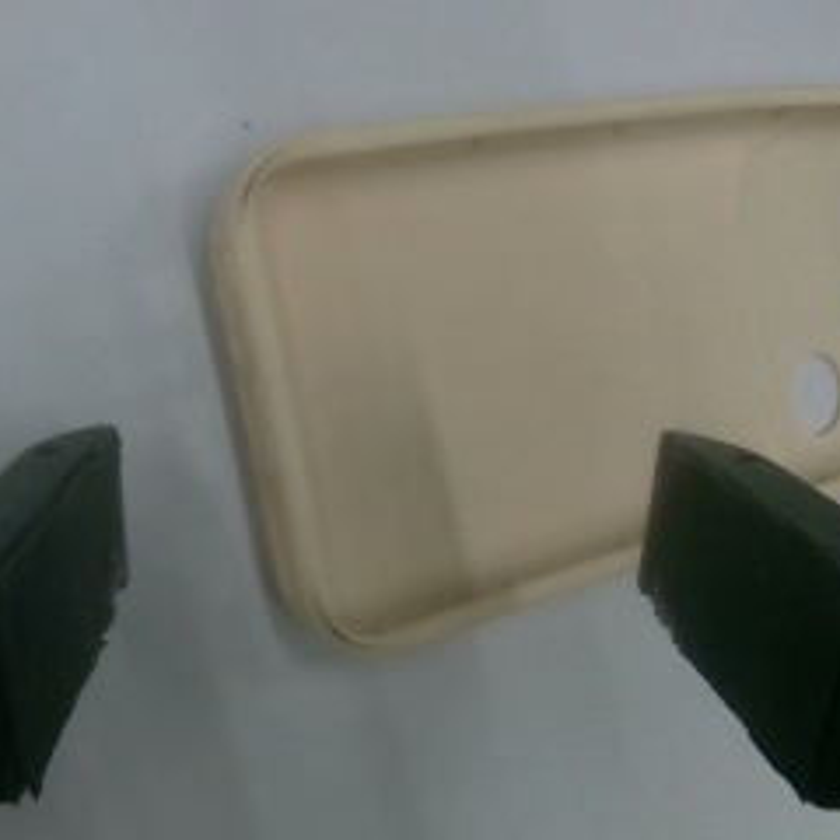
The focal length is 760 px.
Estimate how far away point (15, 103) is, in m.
0.109
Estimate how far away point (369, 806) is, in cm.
13.3
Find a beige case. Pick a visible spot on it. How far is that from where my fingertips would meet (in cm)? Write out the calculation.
Where the fingertips would meet: pixel (377, 464), depth ≈ 11.2 cm
Beige case: pixel (533, 288), depth ≈ 14.1 cm
Forward = object depth - fingertip depth = 14.1 - 11.2 = 2.9 cm
Right of the fingertips ≈ 3.1 cm
Down from the fingertips ≈ -3.1 cm
Distance = √(forward² + right² + down²) = √(2.9² + 3.1² + (-3.1)²) = 5.3 cm
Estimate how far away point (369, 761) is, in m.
0.133
